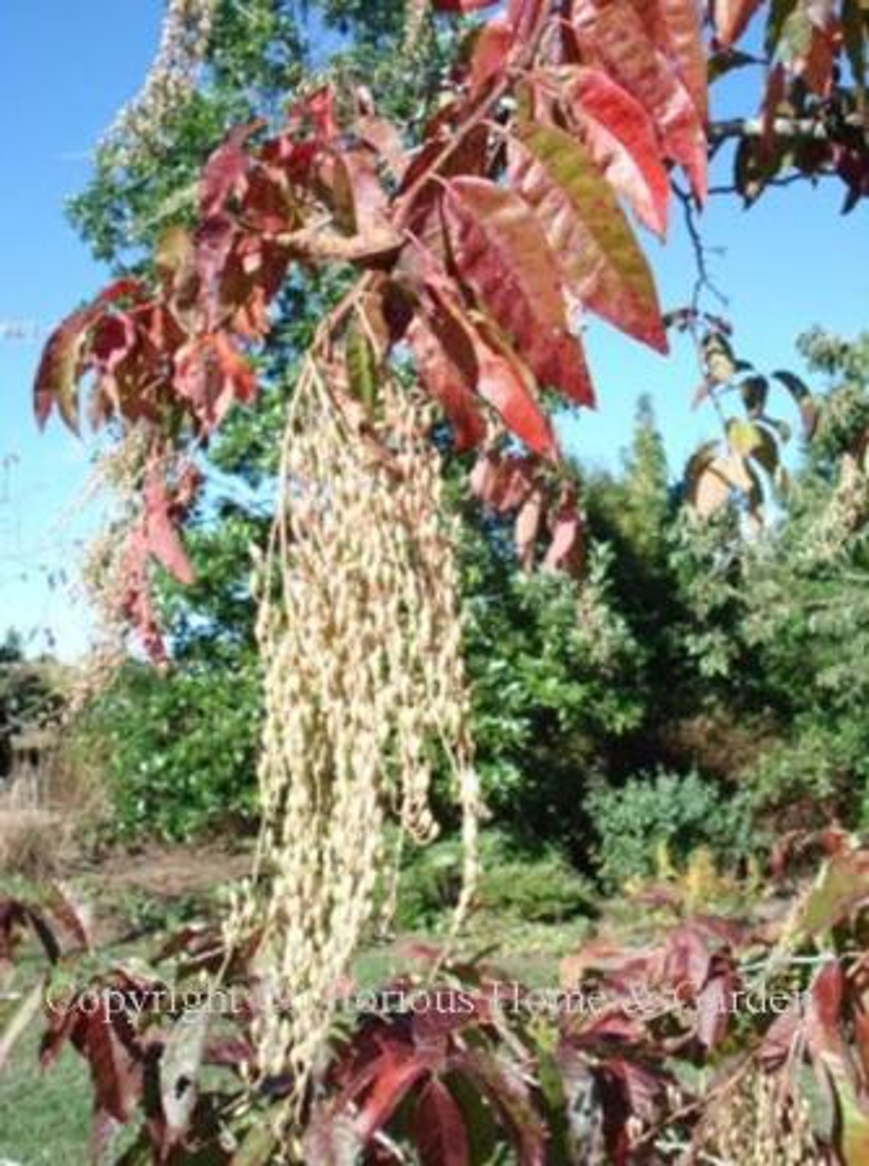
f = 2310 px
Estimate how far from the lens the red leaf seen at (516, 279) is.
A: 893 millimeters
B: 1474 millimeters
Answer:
A
